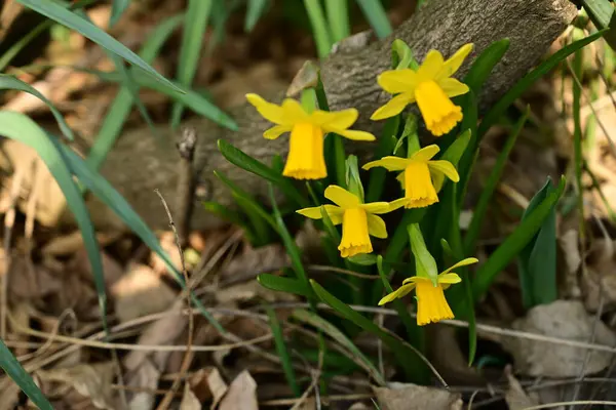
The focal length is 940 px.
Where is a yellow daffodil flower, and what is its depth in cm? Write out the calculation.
Position in the image: (306, 133)
Edge pixels: (246, 98), (373, 139)
Apparent size = sqrt((373 - 246)**2 + (139 - 98)**2) = 133 px
Actual size ~ 5.9 cm
Depth = focal length * actual size / apparent size = 940 * 5.9 / 133 = 41.7 cm
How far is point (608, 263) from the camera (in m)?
0.566
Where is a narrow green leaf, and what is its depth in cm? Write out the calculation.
Position in the image: (491, 187)
Edge pixels: (464, 252), (527, 108)
Apparent size = sqrt((527 - 464)**2 + (252 - 108)**2) = 157 px
Actual size ~ 8.6 cm
Depth = focal length * actual size / apparent size = 940 * 8.6 / 157 = 51.5 cm
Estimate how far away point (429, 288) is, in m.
0.447
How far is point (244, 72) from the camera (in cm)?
78.4
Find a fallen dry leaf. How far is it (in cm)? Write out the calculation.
Position in the image: (141, 293)
Edge pixels: (114, 299), (170, 288)
Apparent size = sqrt((170 - 114)**2 + (299 - 288)**2) = 57 px
Actual size ~ 3.7 cm
Depth = focal length * actual size / apparent size = 940 * 3.7 / 57 = 61.0 cm
